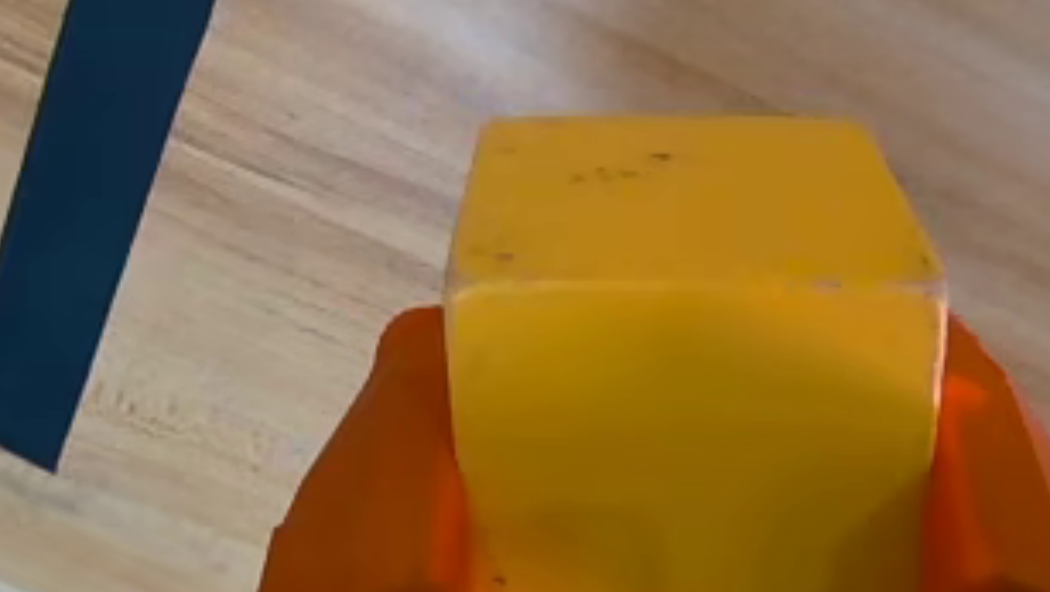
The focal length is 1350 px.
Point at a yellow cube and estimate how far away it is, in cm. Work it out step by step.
Pixel: (696, 302)
Opposite edges: (453, 393), (935, 393)
Size in pixels = 935 - 453 = 482 px
Real size ≈ 4.2 cm
Depth = focal length * real size / size in pixels = 1350 * 4.2 / 482 = 11.8 cm
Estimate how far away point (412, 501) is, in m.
0.11
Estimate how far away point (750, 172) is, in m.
0.13
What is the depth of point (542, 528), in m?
0.12
